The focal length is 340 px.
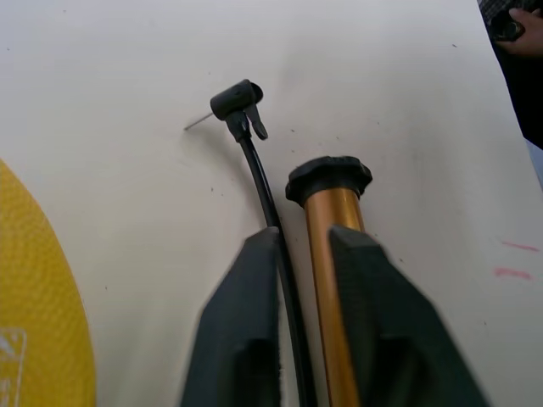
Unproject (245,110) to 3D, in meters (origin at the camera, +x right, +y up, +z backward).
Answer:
(-0.015, 0.053, -0.193)

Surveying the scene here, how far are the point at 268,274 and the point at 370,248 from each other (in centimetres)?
2.5

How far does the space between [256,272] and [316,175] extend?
10.4cm

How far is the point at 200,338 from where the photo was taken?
6.2 cm

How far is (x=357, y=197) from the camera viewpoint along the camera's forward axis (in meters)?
0.172

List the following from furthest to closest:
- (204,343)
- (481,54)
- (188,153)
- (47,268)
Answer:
(481,54)
(188,153)
(47,268)
(204,343)

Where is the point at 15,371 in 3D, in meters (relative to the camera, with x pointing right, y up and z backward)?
(-0.060, -0.039, -0.078)

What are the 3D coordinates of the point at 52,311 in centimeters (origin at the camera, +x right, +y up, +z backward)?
(-5.9, -2.9, -8.9)

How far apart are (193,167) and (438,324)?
165 millimetres

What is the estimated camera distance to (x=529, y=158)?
0.235 m

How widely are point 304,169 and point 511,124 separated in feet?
0.634

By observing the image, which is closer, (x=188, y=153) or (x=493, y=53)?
(x=188, y=153)

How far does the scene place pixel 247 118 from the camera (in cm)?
19.5

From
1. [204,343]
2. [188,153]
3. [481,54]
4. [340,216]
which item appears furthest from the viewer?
[481,54]

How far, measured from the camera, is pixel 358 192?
0.172 meters

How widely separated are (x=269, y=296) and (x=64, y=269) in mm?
71

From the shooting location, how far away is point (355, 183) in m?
0.171

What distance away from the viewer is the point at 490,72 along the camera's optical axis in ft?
0.973

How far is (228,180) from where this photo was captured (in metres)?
0.198

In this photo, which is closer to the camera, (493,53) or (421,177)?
(421,177)

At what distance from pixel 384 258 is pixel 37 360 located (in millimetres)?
87

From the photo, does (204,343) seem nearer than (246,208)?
Yes

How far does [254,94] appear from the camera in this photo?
191 millimetres
